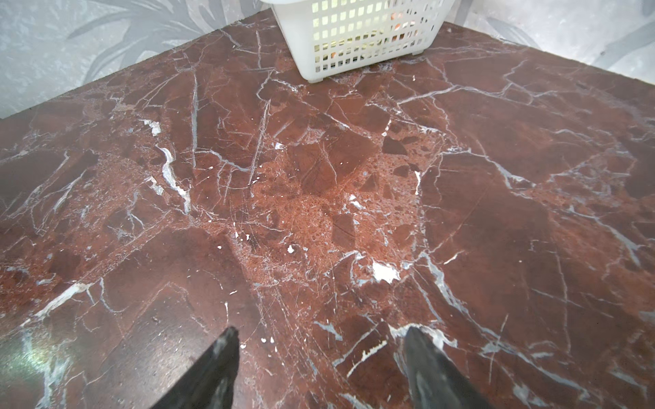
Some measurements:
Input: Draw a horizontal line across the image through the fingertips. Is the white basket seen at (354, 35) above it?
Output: yes
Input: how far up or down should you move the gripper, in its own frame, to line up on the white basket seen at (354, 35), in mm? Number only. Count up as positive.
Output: 135
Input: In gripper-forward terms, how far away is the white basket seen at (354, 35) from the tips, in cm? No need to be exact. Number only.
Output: 27
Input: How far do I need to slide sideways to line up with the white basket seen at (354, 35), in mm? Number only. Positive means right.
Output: 47
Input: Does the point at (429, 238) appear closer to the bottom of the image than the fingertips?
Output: no
